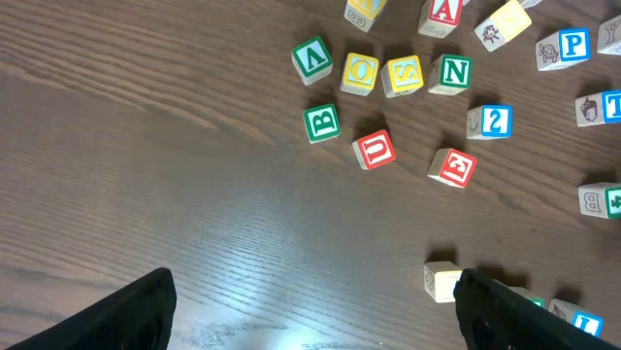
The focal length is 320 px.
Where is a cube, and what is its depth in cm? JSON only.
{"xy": [402, 72], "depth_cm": 29.6}
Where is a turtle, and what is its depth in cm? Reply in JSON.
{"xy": [548, 52], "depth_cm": 31.2}
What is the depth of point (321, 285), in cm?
33.2
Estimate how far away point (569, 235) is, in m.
0.335
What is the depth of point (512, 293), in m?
0.076
